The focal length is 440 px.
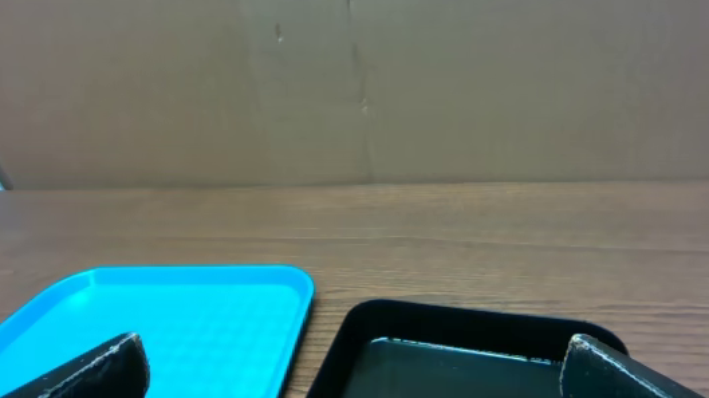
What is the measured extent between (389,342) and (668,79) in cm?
45.6

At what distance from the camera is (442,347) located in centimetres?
33.6

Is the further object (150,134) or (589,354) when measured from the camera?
(150,134)

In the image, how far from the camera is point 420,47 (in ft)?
1.827

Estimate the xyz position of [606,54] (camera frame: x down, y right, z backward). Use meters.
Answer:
(-0.171, 0.298, -0.511)

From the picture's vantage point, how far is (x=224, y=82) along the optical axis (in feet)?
2.100

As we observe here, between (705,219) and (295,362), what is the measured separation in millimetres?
456

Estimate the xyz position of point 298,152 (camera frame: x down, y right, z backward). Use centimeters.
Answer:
(-7.2, -8.6, -66.9)

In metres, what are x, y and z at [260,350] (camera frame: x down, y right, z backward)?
(0.126, -0.078, -0.362)

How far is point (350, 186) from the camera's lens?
66.5cm

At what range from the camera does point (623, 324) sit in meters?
0.345

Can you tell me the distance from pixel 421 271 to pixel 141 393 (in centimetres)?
36.9

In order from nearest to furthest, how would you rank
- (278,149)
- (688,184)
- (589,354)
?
(589,354)
(688,184)
(278,149)

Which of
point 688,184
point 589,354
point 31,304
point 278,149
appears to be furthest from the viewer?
point 278,149

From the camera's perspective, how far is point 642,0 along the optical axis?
478 millimetres

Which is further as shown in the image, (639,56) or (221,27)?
(221,27)

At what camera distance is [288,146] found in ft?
2.193

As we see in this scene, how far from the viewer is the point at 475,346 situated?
0.329 meters

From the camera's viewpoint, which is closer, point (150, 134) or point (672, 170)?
point (672, 170)

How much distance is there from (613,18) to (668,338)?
0.357 m

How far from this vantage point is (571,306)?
37.3 centimetres

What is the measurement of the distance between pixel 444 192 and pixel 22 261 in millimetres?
574

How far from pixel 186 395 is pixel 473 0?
50.8 cm
